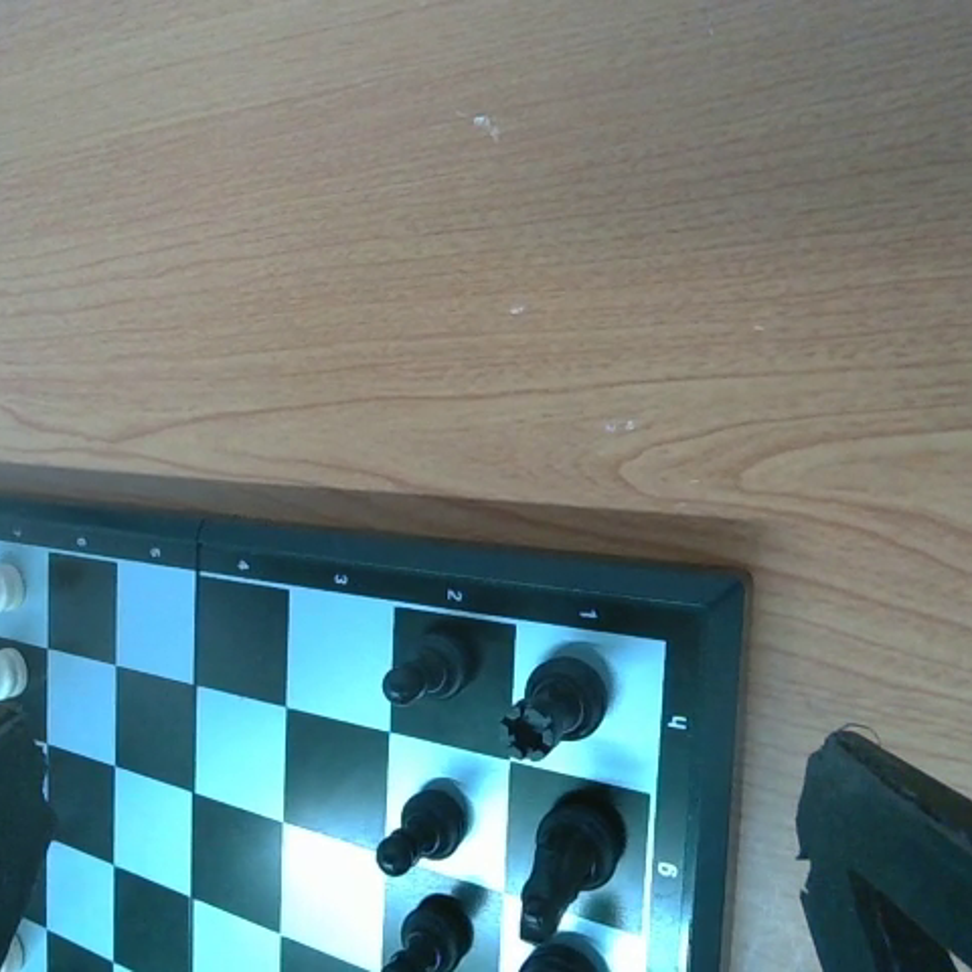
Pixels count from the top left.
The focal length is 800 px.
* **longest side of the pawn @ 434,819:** 0.023 metres
